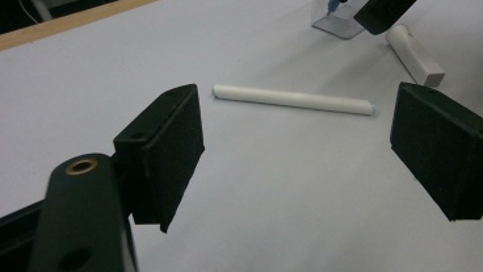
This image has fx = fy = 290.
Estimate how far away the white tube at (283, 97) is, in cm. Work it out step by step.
True span ≈ 14.5 cm
Edge pixels: (213, 90), (373, 108)
Apparent span = √((373 - 213)² + (108 - 90)²) = 161 px
Distance from the camera = focal length × true span / apparent span = 290 × 14.5 / 161 = 26.1 cm
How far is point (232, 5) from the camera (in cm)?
42.0
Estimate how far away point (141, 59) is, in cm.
31.8
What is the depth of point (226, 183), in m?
0.204
